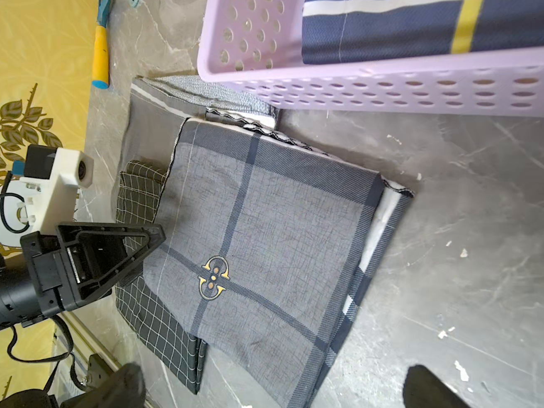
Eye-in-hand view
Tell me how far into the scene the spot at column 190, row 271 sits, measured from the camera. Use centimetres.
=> 28.8 cm
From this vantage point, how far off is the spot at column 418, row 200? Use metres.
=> 0.193 m
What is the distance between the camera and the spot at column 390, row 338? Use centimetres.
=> 19.3 cm
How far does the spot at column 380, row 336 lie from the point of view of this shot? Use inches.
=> 7.8 in
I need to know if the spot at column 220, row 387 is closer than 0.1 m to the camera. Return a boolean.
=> False
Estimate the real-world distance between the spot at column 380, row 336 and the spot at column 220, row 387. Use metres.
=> 0.180 m
